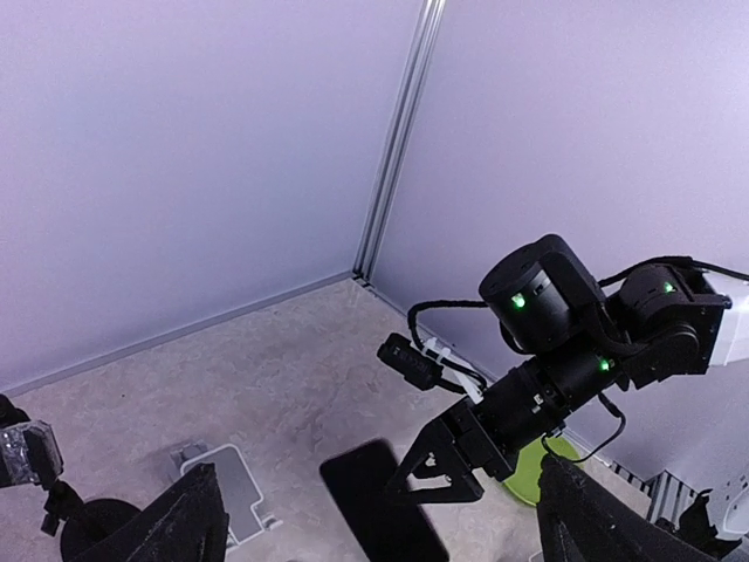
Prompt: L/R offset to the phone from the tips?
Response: I'd say 0.016 m right.

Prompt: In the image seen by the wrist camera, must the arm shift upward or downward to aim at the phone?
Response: That's a move down.

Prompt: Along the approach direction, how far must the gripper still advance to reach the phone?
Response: Around 0.127 m forward.

